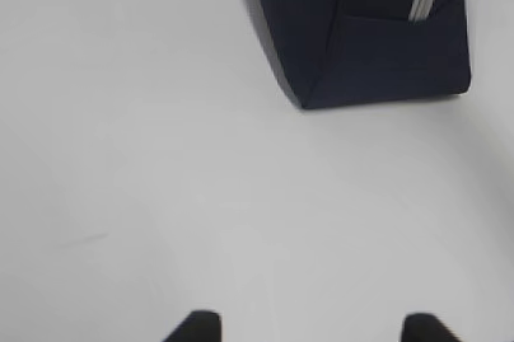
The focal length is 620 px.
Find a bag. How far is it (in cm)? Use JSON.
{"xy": [363, 9], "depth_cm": 39.8}
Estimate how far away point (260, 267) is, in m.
0.400
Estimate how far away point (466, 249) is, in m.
0.418
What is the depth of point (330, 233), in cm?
41.8
